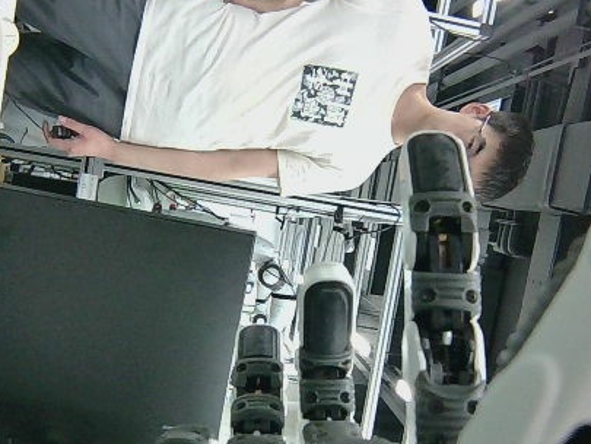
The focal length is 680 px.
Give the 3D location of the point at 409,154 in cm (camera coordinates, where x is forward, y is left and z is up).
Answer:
(19.6, -3.2, 1.9)

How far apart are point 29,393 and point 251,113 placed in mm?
929

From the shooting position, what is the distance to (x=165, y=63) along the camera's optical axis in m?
1.415

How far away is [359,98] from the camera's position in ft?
4.747

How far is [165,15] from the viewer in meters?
1.405

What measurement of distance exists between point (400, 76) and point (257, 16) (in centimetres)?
32.1

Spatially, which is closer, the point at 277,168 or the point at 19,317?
the point at 19,317

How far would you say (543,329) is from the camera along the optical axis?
0.084 m

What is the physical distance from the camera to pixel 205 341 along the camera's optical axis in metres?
0.607

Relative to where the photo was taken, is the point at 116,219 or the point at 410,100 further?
the point at 410,100

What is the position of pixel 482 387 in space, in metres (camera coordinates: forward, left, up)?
(0.175, -0.049, -0.043)

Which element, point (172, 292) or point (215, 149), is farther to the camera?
point (215, 149)

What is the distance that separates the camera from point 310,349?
22.8 cm

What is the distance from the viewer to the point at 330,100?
1448 millimetres

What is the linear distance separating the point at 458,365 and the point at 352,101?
130.4 cm

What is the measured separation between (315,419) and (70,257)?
1.340 feet

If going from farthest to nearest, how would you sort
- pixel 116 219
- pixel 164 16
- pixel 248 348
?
pixel 164 16 → pixel 116 219 → pixel 248 348

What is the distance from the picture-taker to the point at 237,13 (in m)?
1.427

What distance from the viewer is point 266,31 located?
142.5 cm

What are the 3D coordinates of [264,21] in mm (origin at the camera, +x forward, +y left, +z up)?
(1431, 64, 412)

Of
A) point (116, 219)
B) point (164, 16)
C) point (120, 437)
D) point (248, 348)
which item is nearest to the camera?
point (248, 348)

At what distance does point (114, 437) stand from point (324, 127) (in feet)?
3.094

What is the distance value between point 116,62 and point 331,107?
45.4cm
